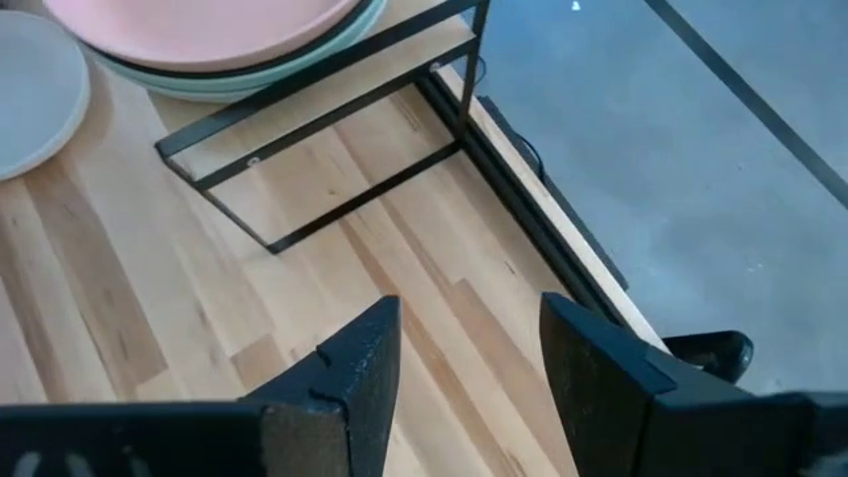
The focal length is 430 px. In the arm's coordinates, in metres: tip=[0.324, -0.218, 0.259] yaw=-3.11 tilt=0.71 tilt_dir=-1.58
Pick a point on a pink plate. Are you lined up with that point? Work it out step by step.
Pink plate: at (175, 35)
Going straight down, the gripper lands at: (435, 370)
Offset right in the image ≈ -0.142 m
Offset up in the image ≈ 0.155 m
Image right, in the arm's axes = (cos(yaw), sin(yaw)) = (cos(-3.11), sin(-3.11)) = (-1.000, -0.032)
Image up, in the arm's axes = (-sin(yaw), cos(yaw)) = (0.032, -1.000)
Move = offset right × image right + offset up × image up = -0.142 × (-1.000, -0.032) + 0.155 × (0.032, -1.000) = (0.147, -0.150) m
New position = tip + move = (0.324, -0.218) + (0.147, -0.150) = (0.471, -0.368) m
Length of the move = √(0.147² + (-0.150)²) = 0.210 m
Lined up (within 0.02 m)? 0.210 ≥ 0.02, so no
